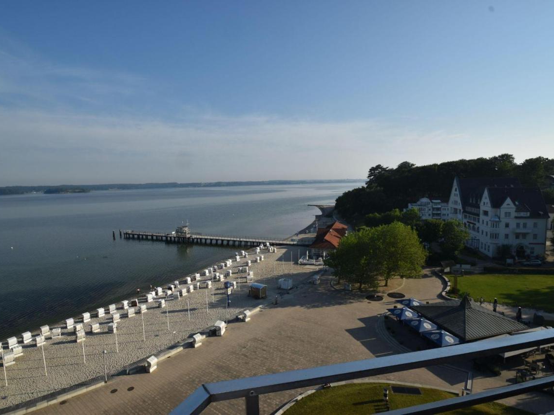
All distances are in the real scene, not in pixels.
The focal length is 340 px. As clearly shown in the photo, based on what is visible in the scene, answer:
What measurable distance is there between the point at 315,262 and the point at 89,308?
23.6 metres

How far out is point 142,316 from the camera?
83.6 feet

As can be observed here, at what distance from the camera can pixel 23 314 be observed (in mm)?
28704

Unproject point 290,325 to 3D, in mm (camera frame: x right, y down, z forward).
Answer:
(839, 7710, 22229)

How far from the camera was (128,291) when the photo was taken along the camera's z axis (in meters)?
34.7

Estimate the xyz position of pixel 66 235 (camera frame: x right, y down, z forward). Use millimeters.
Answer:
(-45089, 6098, 71603)

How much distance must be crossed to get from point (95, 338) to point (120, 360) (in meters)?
4.39

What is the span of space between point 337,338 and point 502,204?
104 ft

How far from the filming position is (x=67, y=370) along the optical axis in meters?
18.1

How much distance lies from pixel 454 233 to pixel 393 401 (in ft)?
92.8

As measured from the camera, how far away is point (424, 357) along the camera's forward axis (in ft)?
6.97

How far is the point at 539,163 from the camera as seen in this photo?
2662 inches

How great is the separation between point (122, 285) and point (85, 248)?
26.2m

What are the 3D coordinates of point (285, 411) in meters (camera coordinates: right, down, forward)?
(0.34, 8.23, 13.68)

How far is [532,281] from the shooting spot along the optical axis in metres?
30.3

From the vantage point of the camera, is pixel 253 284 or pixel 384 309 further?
pixel 253 284

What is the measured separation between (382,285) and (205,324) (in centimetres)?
1569

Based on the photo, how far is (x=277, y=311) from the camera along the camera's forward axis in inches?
978

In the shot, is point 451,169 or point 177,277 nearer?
point 177,277

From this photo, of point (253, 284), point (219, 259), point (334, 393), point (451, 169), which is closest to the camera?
point (334, 393)

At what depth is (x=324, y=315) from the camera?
2369 cm

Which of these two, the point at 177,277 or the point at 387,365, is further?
the point at 177,277

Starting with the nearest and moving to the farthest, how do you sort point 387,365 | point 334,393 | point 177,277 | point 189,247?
1. point 387,365
2. point 334,393
3. point 177,277
4. point 189,247
